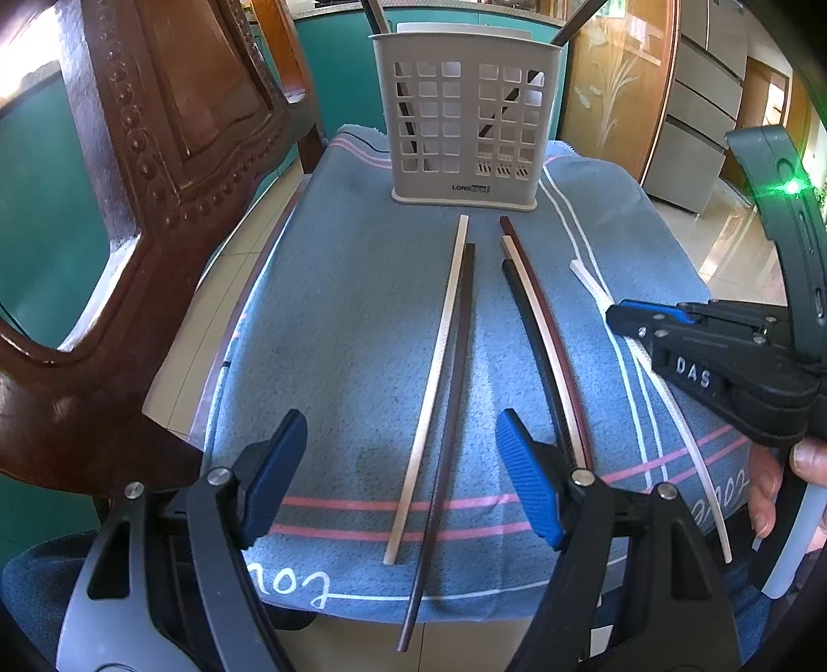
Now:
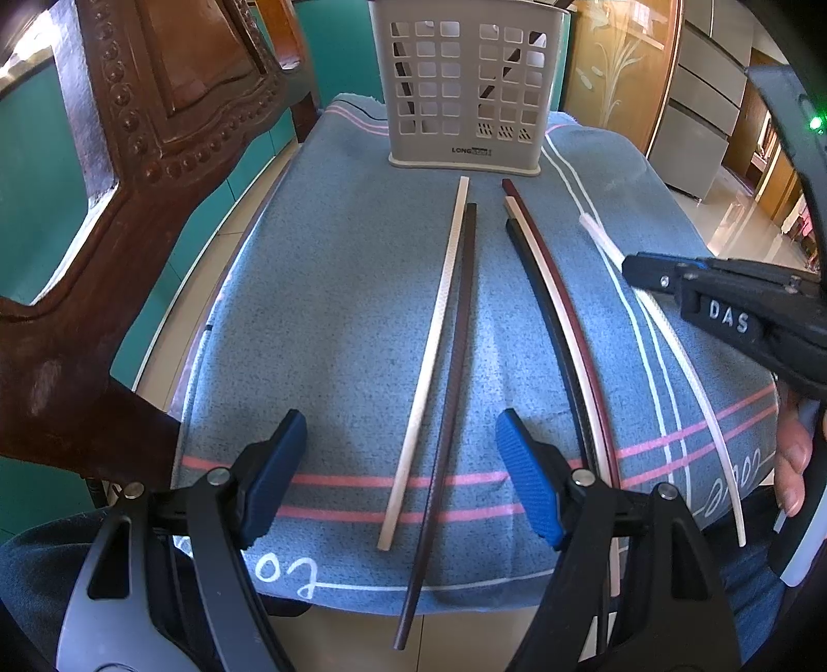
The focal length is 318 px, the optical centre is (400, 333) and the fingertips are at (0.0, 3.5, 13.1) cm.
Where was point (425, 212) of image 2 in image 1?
[426, 253]
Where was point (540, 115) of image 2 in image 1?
[537, 152]
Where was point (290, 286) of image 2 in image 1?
[300, 328]
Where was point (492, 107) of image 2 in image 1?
[491, 146]
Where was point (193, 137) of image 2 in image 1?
[207, 182]
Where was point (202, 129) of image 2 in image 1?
[216, 173]
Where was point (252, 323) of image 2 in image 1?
[267, 364]
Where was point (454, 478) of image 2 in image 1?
[450, 502]
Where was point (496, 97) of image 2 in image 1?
[495, 136]
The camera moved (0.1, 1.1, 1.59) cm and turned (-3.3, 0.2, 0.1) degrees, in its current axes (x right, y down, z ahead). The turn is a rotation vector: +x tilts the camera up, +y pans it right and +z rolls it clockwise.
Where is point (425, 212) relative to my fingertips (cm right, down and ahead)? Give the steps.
Same point in image 1: (426, 253)
Lens distortion: too large to triangulate
Depth ≈ 20.5 cm
Right of the camera ≈ 1.7 cm
Down from the camera ≈ -8.2 cm
Offset = (right, down, depth) − fingertips = (1.7, -8.2, 20.5) − (0.0, 3.5, 13.1) = (1.7, -11.7, 7.4) cm
Between the fingers? no
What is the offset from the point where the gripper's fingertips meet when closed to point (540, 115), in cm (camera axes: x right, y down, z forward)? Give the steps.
Same point in image 1: (537, 152)
Lens distortion: too large to triangulate
Depth ≈ 18.9 cm
Right of the camera ≈ 11.1 cm
Down from the camera ≈ -17.2 cm
Offset = (right, down, depth) − fingertips = (11.1, -17.2, 18.9) − (0.0, 3.5, 13.1) = (11.1, -20.7, 5.8) cm
Between the fingers? no
